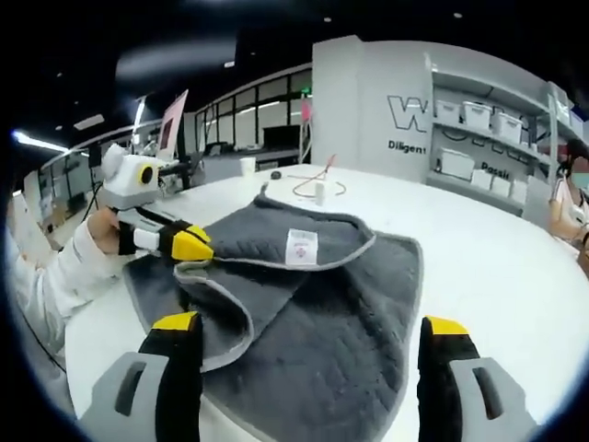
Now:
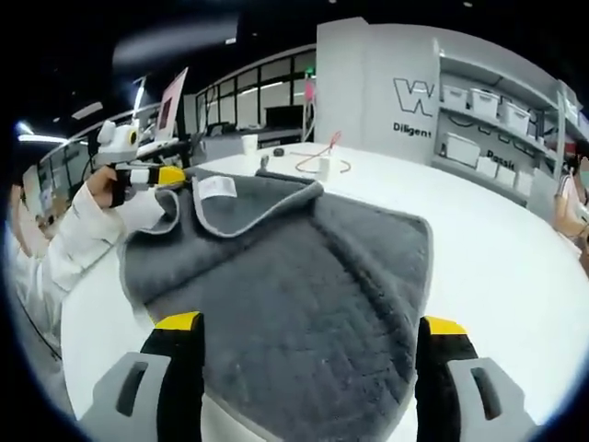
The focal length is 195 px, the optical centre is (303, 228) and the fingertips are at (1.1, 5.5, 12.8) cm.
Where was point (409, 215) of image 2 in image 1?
[400, 236]
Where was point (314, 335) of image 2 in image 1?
[309, 351]
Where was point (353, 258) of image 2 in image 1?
[346, 280]
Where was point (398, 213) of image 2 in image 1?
[390, 235]
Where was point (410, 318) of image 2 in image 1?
[399, 334]
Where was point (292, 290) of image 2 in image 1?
[289, 311]
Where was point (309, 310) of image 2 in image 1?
[305, 329]
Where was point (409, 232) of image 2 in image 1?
[400, 253]
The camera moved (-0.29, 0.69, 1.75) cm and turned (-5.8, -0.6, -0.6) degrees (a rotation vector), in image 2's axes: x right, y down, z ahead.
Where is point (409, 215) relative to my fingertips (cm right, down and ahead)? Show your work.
In image 1: (400, 236)
Lens distortion: too large to triangulate
Estimated depth ≈ 28.1 cm
Right of the camera ≈ 17.0 cm
Down from the camera ≈ -2.2 cm
From the fingertips = (right, down, depth) - fingertips = (17.0, -2.2, 28.1) - (1.1, 5.5, 12.8) = (15.9, -7.7, 15.3) cm
If I closed now, would that point be between the fingertips? no
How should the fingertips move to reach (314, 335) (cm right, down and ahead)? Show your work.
In image 1: (309, 351)
Lens distortion: too large to triangulate
Estimated depth ≈ 13.3 cm
Right of the camera ≈ 0.8 cm
Down from the camera ≈ 8.2 cm
From the fingertips = (right, down, depth) - fingertips = (0.8, 8.2, 13.3) - (1.1, 5.5, 12.8) = (-0.3, 2.7, 0.5) cm
If I closed now, would that point be between the fingertips? no
